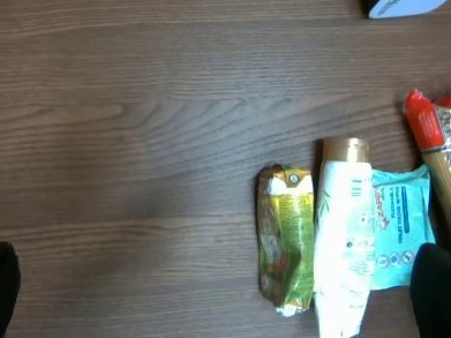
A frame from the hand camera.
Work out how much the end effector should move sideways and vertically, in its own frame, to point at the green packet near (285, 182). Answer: 7.4 centimetres to the right and 13.1 centimetres down
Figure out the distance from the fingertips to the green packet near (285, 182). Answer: 27.7 centimetres
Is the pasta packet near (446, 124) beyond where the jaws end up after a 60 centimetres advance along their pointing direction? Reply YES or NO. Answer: NO
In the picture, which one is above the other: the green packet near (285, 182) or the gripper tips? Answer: the green packet near (285, 182)
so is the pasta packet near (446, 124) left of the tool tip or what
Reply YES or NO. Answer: NO
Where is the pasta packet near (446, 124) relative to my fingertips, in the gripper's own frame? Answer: 25.8 centimetres to the right, 9.8 centimetres down and 29.6 centimetres forward
